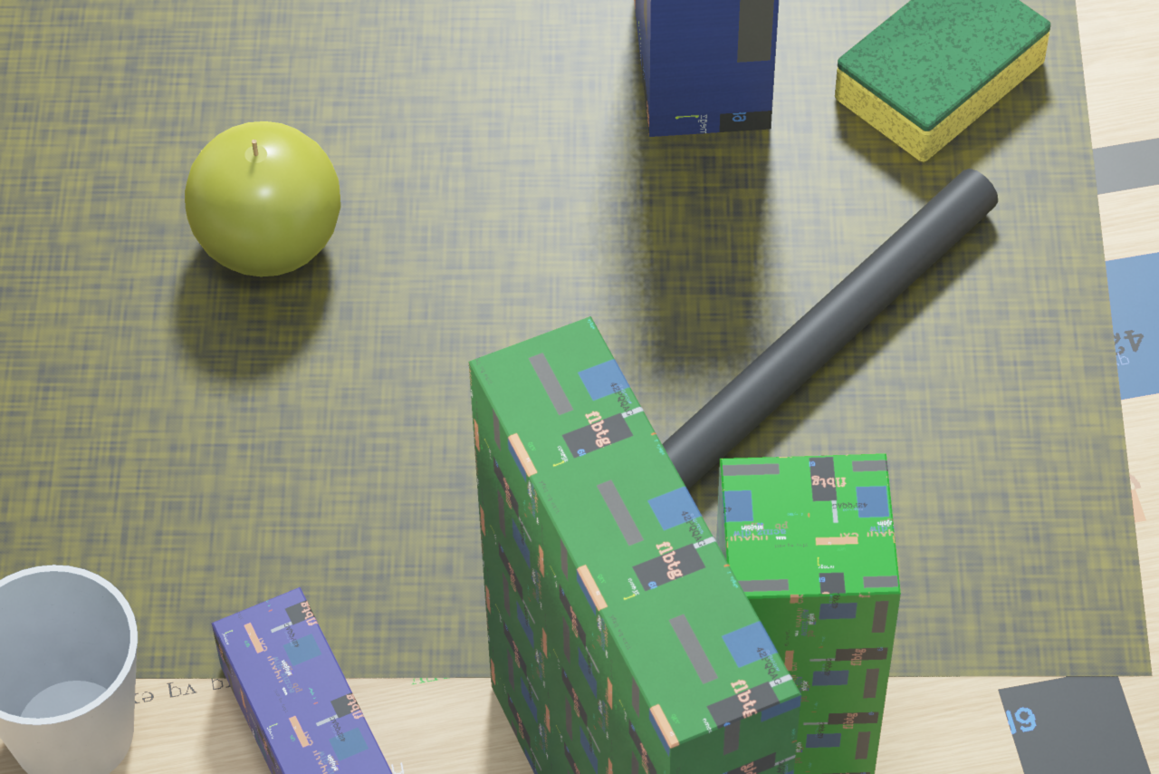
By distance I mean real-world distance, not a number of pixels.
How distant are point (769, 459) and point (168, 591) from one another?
0.352m

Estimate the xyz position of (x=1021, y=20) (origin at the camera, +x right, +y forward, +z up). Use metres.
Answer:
(0.234, 1.659, 0.194)

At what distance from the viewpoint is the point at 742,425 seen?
153.0cm

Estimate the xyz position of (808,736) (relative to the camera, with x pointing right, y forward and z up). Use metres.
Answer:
(0.099, 1.357, -0.151)

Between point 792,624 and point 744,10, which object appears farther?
point 744,10

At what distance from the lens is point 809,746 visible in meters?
1.364

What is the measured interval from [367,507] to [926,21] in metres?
0.403

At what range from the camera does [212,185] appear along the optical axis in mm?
1560

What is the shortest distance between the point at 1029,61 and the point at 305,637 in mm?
516

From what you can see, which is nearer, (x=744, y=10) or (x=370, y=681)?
(x=370, y=681)

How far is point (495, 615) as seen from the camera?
139.5 cm

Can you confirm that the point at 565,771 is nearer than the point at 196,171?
Yes

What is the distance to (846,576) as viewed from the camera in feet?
4.143

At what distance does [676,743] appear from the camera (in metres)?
1.153

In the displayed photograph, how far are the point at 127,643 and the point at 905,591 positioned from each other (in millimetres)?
370

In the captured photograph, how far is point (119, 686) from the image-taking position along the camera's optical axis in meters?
1.381

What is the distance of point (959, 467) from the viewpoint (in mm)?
1539
